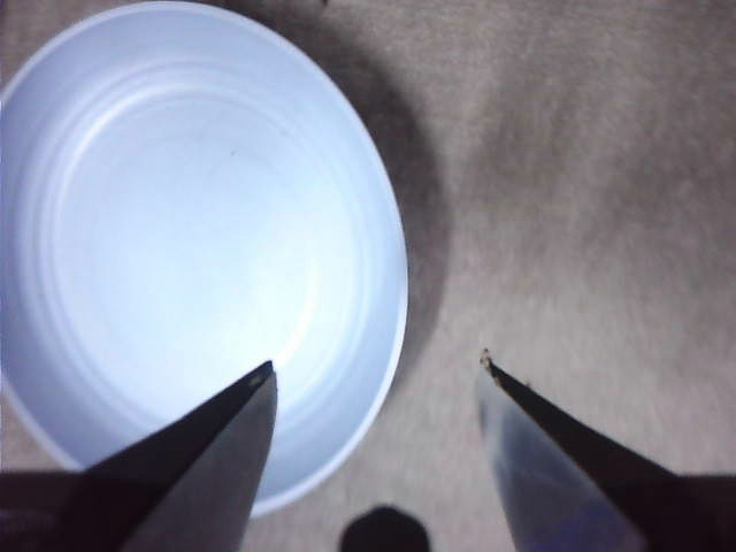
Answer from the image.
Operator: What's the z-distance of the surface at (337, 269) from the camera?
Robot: The range from the camera to the surface at (337, 269) is 211 millimetres.
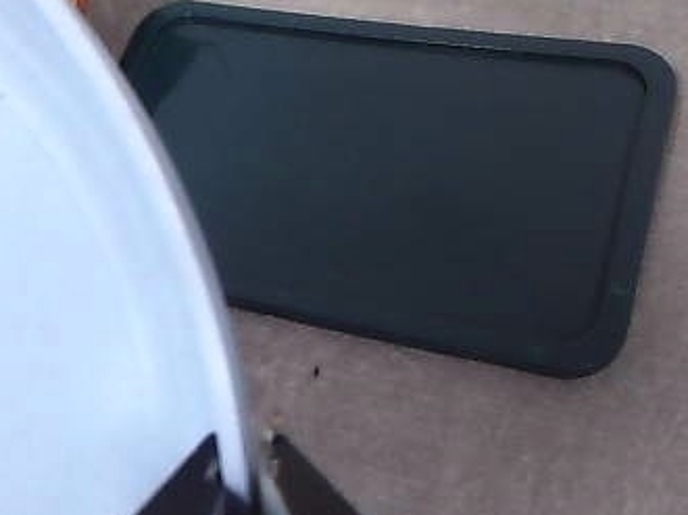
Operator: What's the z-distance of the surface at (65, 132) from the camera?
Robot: The range from the camera to the surface at (65, 132) is 146 millimetres.
